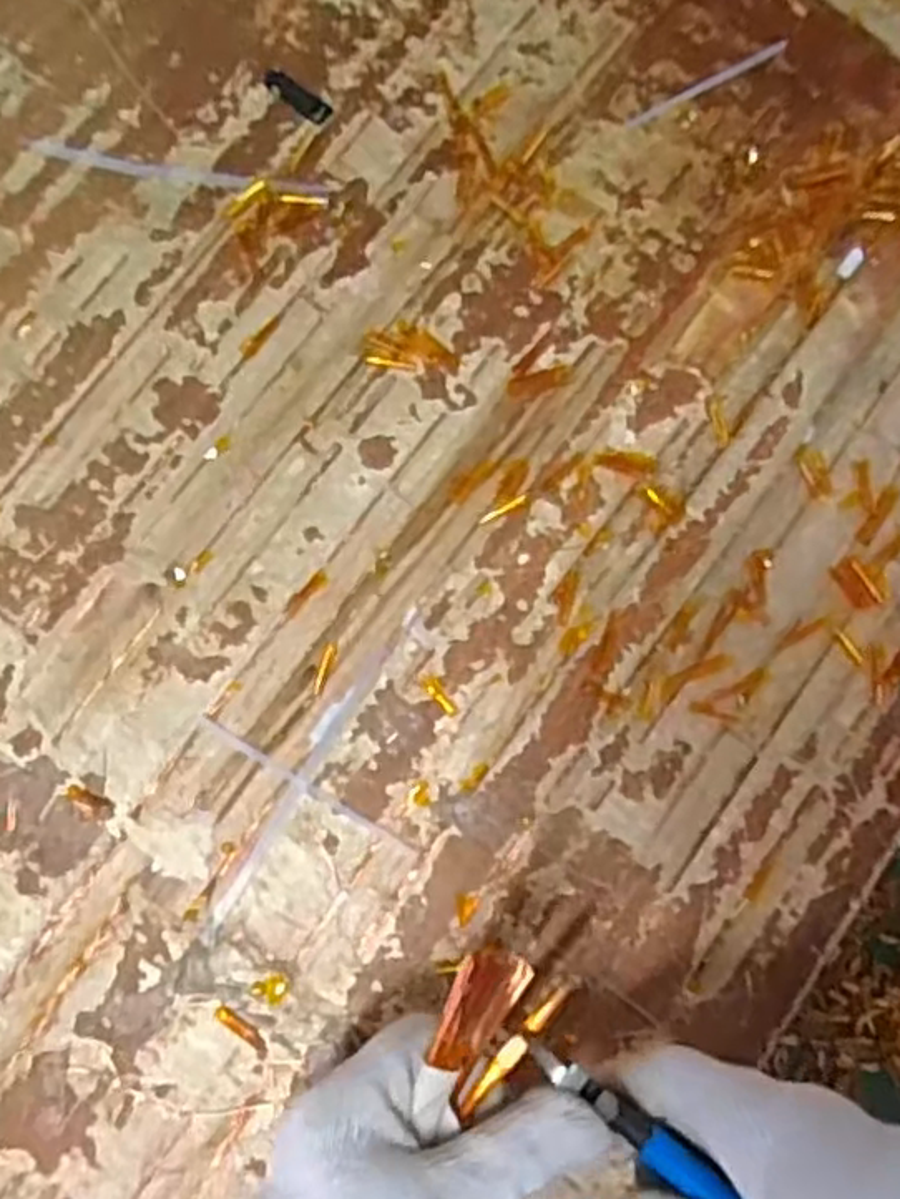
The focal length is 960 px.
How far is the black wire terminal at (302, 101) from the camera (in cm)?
48.0
